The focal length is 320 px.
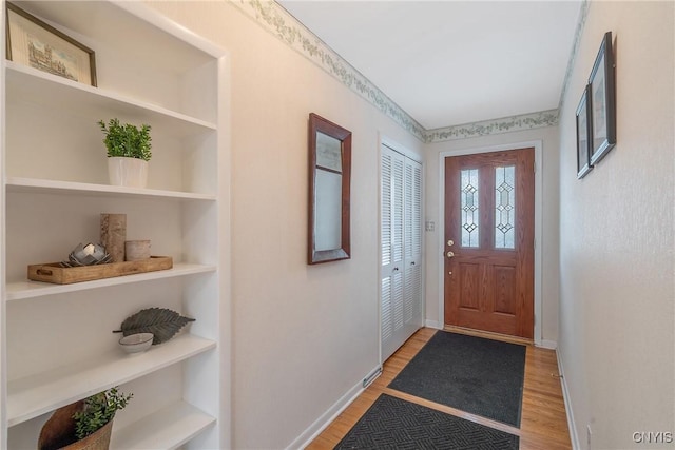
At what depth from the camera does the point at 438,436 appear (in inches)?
77.4

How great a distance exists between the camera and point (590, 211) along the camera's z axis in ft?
4.85

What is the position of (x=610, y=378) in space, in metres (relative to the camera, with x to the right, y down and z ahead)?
(0.93, 0.53, 1.10)

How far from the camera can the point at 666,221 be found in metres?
0.68

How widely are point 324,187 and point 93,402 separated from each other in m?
1.47

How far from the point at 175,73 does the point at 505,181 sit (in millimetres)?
3313

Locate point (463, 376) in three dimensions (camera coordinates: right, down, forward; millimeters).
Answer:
(1043, 1257, 2676)

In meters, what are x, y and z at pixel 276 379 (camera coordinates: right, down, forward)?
(-0.32, 0.81, 1.68)

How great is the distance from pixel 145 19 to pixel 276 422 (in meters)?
1.83

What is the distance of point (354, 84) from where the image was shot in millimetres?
2365

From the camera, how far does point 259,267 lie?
1.58 m

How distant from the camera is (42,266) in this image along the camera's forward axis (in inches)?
36.2

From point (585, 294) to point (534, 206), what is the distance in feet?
6.78

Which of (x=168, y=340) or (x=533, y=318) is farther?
(x=533, y=318)

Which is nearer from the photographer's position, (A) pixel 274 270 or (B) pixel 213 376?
(B) pixel 213 376

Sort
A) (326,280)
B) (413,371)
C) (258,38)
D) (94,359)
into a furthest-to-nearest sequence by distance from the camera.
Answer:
(413,371)
(326,280)
(258,38)
(94,359)

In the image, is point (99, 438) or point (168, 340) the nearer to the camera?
point (99, 438)

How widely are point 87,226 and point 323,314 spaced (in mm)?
1345

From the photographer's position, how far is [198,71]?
1312 millimetres

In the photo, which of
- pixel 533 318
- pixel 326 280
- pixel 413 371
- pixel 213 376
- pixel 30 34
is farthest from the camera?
pixel 533 318

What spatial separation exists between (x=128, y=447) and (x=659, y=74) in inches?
71.9

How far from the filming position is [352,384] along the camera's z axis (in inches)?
94.0

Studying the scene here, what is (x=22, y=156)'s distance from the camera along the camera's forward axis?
36.8 inches
